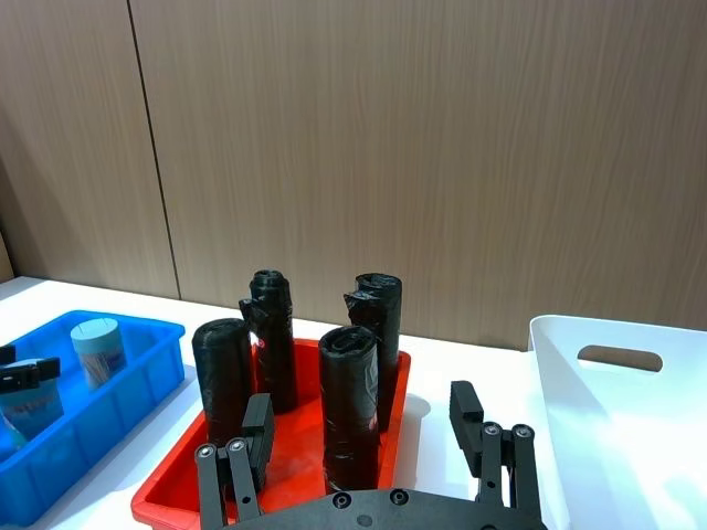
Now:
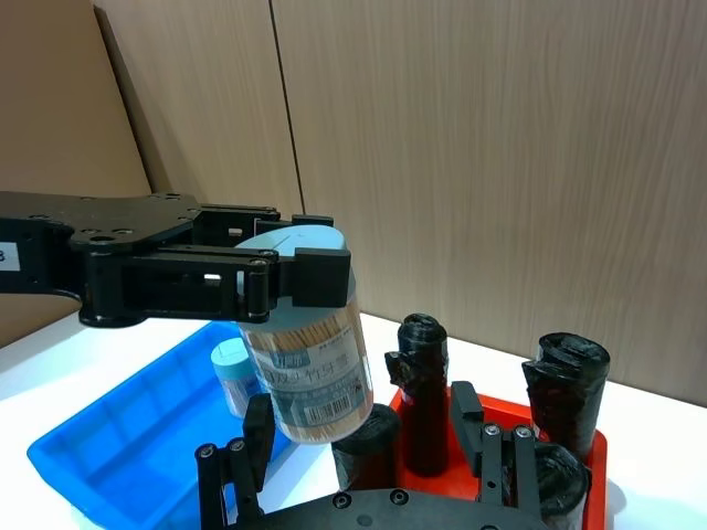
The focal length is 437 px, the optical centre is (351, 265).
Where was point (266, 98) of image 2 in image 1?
[128, 108]
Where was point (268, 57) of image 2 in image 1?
[131, 71]
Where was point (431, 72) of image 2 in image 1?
[275, 91]
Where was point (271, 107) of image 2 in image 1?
[132, 116]
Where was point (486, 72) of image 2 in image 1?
[317, 94]
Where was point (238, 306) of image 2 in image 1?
moved
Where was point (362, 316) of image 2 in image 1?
[223, 310]
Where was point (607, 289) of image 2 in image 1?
[415, 262]
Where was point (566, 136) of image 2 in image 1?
[376, 143]
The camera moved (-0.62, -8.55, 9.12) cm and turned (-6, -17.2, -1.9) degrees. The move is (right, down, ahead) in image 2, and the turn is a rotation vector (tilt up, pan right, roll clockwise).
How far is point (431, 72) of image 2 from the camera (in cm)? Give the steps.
Match in image 1: (275, 91)
Lens distortion: small
Without the rotation = (275, 91) rotated by (6, 17.2, 1.9) degrees = (414, 36)
Parallax in y = 36 - 72 = -36 px
Pixels from centre = 36 - 265 = -229 px
Depth = (focal length * move down - pixels from centre * move ahead) / parallax = (437 * (-8.55) - (-229) * 9.12) / (-36) = (-3736.35 - (-2088.48)) / (-36) = -1647.87 / (-36) = 45.8 cm
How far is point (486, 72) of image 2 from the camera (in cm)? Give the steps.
Match in image 1: (317, 94)
Lens distortion: small
Without the rotation = (317, 94) rotated by (6, 17.2, 1.9) degrees = (459, 35)
Parallax in y = 35 - 72 = -37 px
Pixels from centre = 35 - 265 = -230 px
Depth = (focal length * move down - pixels from centre * move ahead) / parallax = (437 * (-8.55) - (-230) * 9.12) / (-37) = (-3736.35 - (-2097.6)) / (-37) = -1638.75 / (-37) = 44.3 cm
